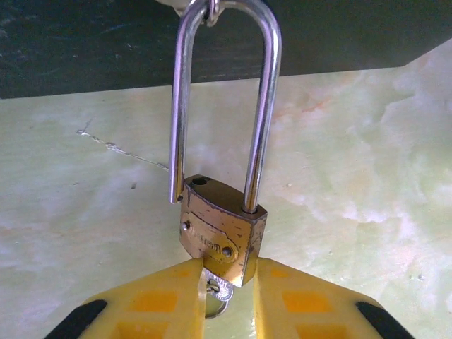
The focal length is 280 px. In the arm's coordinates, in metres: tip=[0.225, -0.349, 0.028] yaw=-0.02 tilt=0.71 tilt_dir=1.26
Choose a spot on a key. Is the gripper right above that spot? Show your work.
Key: pixel (222, 289)
Where the gripper would land: (229, 256)
Error right in the picture ≈ -0.002 m
Error up in the picture ≈ -0.012 m
Picture right, in the arm's axes = (cos(yaw), sin(yaw)) = (cos(-0.02), sin(-0.02)) = (1.000, -0.020)
Picture up, in the arm's axes = (-sin(yaw), cos(yaw)) = (0.020, 1.000)
Move = error right · picture right + error up · picture up = -0.002 · (1.000, -0.020) + (-0.012) · (0.020, 1.000) = (-0.002, -0.012) m
Goal = tip + move = (0.225, -0.349) + (-0.002, -0.012) = (0.223, -0.361) m
Distance to move = √((-0.002)² + (-0.012)²) = 0.012 m
Lined up (within 0.02 m)? 0.012 < 0.02, so yes
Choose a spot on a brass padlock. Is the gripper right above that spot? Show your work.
Brass padlock: pixel (219, 236)
Where the gripper would land: (229, 256)
Error right in the picture ≈ -0.006 m
Error up in the picture ≈ 0.007 m
Picture right, in the arm's axes = (cos(yaw), sin(yaw)) = (cos(-0.02), sin(-0.02)) = (1.000, -0.020)
Picture up, in the arm's axes = (-sin(yaw), cos(yaw)) = (0.020, 1.000)
Move = error right · picture right + error up · picture up = -0.006 · (1.000, -0.020) + 0.007 · (0.020, 1.000) = (-0.006, 0.007) m
Goal = tip + move = (0.225, -0.349) + (-0.006, 0.007) = (0.219, -0.342) m
Distance to move = √((-0.006)² + 0.007²) = 0.009 m
Lined up (within 0.02 m)? 0.009 < 0.02, so yes
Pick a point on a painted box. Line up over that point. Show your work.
Painted box: pixel (106, 49)
Where the gripper would land: (229, 256)
Error right in the picture ≈ -0.041 m
Error up in the picture ≈ 0.060 m
Picture right, in the arm's axes = (cos(yaw), sin(yaw)) = (cos(-0.02), sin(-0.02)) = (1.000, -0.020)
Picture up, in the arm's axes = (-sin(yaw), cos(yaw)) = (0.020, 1.000)
Move = error right · picture right + error up · picture up = -0.041 · (1.000, -0.020) + 0.060 · (0.020, 1.000) = (-0.040, 0.061) m
Goal = tip + move = (0.225, -0.349) + (-0.040, 0.061) = (0.185, -0.288) m
Distance to move = √((-0.040)² + 0.061²) = 0.073 m
Lined up before moving (within 0.02 m)? 0.073 ≥ 0.02, so no
